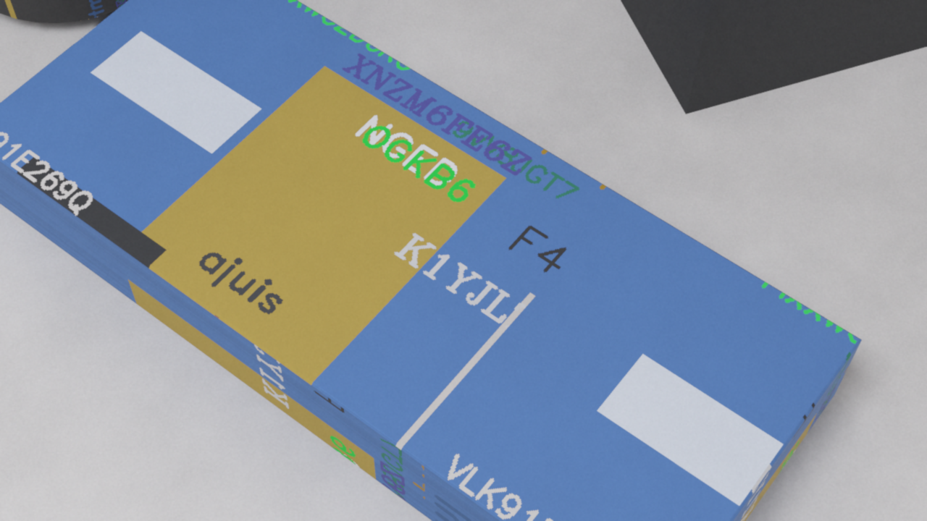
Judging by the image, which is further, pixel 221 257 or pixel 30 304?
pixel 30 304

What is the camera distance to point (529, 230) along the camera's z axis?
40.5cm

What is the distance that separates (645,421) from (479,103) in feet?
0.488

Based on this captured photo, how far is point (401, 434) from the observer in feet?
1.208

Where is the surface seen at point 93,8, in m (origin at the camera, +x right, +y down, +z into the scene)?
(-0.129, -0.088, 0.484)

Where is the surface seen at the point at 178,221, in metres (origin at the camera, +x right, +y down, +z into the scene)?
(-0.083, -0.011, 0.405)

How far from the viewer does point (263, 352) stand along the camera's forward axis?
384 millimetres

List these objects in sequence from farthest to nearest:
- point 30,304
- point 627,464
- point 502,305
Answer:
point 30,304 → point 502,305 → point 627,464

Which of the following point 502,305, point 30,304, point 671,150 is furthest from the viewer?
point 671,150

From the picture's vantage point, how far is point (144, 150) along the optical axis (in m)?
0.420

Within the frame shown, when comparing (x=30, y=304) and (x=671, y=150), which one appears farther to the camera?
(x=671, y=150)

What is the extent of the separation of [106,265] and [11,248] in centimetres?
4.1

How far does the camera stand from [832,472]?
40.1 centimetres

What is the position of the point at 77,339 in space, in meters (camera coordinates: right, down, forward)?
(-0.117, 0.024, 0.423)

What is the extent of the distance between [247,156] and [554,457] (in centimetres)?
13.3

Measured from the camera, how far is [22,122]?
425 millimetres

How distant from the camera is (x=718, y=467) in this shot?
0.364m

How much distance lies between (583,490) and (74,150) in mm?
185

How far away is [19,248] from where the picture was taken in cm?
44.1

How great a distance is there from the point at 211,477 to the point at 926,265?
0.232 m

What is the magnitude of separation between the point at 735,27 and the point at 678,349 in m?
0.119

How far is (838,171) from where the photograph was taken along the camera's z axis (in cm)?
46.1

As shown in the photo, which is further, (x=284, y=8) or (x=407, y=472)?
(x=284, y=8)
